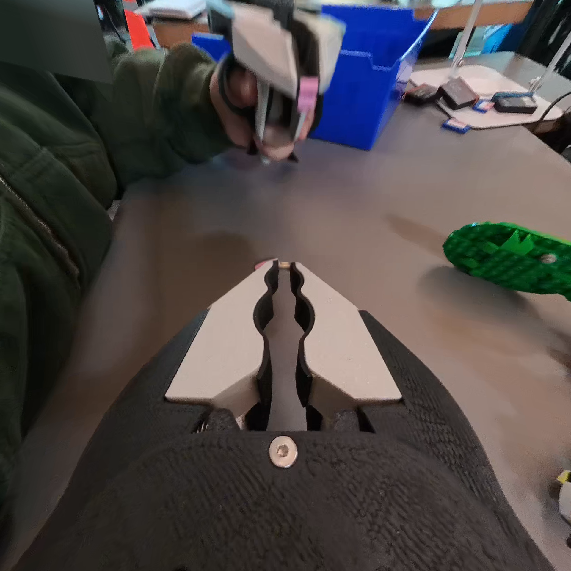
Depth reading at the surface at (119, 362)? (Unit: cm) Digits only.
19.3
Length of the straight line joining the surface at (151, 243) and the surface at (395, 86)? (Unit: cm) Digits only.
34.5
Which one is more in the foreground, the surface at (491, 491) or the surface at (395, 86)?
surface at (491, 491)
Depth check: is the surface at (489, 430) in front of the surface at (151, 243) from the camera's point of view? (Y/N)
Y
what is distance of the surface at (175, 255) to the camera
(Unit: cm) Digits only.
25.1
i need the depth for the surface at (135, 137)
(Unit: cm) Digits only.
26.2
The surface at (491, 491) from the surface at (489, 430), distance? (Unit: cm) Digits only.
15.8
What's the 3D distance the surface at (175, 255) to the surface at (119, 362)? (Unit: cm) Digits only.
11.1
